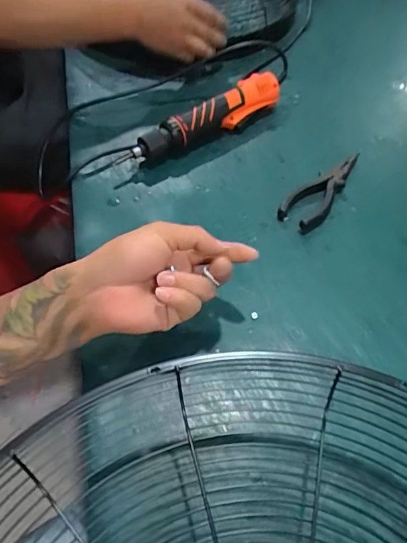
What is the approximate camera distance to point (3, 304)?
12.94 inches

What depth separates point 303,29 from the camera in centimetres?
78.1

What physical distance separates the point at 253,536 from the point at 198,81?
23.82 inches

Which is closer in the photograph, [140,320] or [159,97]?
[140,320]

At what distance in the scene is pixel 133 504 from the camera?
32.8 cm

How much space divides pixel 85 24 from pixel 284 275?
1.722 feet

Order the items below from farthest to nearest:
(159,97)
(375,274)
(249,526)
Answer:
(159,97)
(375,274)
(249,526)

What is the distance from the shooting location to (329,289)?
462 millimetres

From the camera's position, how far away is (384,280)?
46.9 centimetres

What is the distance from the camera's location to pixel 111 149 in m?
0.557

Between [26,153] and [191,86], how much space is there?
39.4 centimetres

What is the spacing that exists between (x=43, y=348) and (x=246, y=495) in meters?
0.194

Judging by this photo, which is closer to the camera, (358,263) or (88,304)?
(88,304)

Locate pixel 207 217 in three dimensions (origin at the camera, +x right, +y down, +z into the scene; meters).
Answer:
(0.004, -0.063, 0.505)

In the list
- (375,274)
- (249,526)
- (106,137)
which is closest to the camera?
(249,526)

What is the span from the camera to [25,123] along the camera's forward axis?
792 mm

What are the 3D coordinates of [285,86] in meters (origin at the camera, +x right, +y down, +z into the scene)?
(0.120, -0.269, 0.629)

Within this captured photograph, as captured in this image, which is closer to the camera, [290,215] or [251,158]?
[290,215]

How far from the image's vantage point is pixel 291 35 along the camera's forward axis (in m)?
0.765

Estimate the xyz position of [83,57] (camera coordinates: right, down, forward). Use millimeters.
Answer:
(-183, -325, 657)

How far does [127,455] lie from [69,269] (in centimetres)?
15.6

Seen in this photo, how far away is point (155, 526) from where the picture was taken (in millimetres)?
320

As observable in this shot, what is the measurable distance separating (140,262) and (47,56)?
0.490 meters
